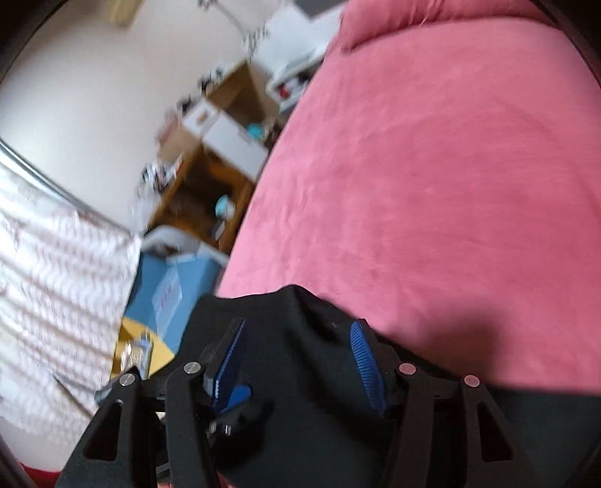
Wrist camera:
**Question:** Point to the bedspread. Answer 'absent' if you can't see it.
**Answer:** (431, 187)

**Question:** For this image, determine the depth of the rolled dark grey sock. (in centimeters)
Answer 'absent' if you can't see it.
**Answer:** absent

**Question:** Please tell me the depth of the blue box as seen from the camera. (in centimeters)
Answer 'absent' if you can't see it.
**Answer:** 102.4

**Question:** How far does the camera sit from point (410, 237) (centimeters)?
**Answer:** 20.5

